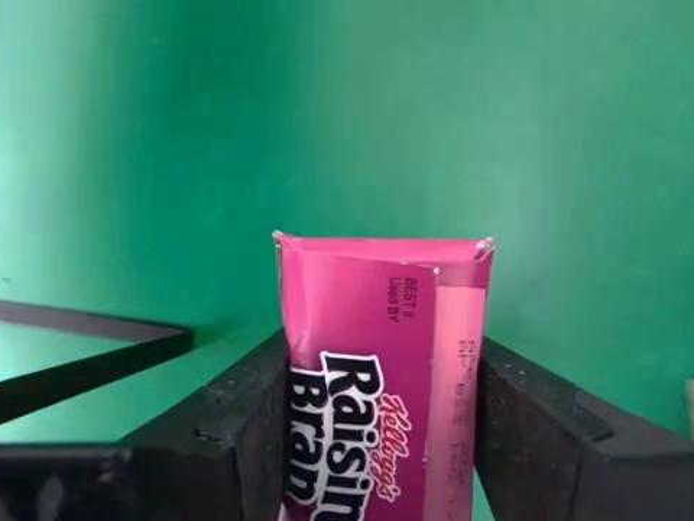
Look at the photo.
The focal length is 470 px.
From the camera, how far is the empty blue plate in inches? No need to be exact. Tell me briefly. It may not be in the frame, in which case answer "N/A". N/A
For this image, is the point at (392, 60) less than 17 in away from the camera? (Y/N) Y
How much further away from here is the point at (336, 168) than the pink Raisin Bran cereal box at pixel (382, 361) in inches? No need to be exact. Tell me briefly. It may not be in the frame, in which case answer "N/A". I'd say 5 in.
